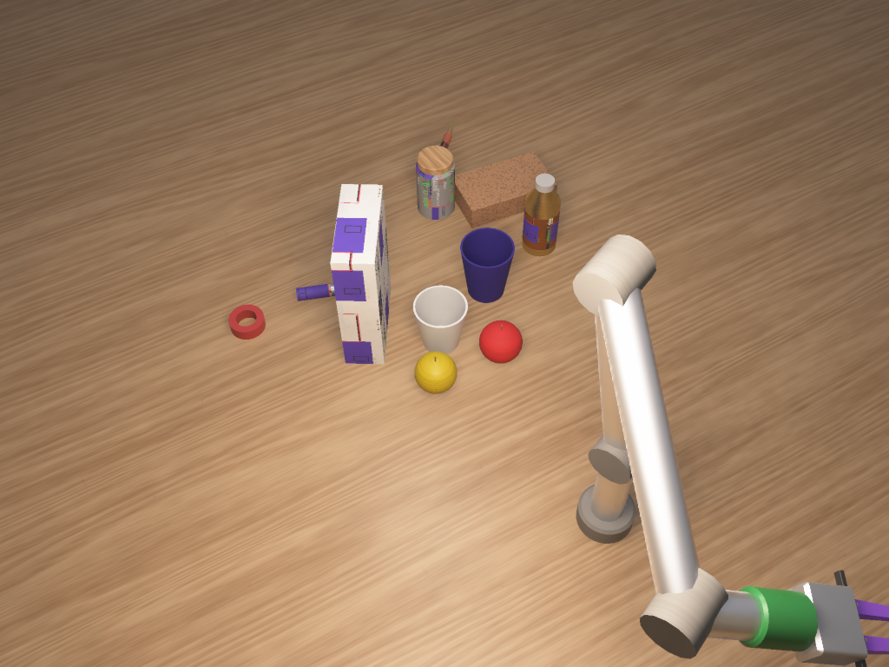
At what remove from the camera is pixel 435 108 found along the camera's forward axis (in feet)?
6.024

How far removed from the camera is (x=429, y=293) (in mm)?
1464

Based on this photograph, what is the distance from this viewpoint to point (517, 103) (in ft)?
6.048

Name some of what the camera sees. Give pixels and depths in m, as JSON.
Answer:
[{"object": "cup", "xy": [440, 313], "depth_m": 1.499}, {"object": "battery", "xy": [315, 292], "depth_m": 1.540}]

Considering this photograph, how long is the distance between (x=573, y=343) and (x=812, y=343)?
0.365m

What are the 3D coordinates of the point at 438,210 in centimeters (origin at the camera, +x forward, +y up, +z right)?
(163.5, 20.6, -0.9)

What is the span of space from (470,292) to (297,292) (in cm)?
27.4

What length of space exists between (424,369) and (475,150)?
53.2 centimetres

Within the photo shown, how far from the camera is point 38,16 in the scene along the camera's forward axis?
2.026m

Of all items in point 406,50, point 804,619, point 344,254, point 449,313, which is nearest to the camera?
point 804,619

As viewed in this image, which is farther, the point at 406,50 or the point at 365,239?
the point at 406,50

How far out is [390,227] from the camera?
1651 millimetres

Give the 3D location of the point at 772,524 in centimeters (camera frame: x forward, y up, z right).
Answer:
(131.0, -25.6, 44.0)

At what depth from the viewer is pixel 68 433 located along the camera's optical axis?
1406mm

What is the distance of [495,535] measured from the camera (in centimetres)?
130.3

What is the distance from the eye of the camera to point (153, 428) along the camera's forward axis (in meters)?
1.410

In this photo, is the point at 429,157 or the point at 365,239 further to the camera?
the point at 429,157

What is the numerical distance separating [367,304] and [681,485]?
22.96 inches
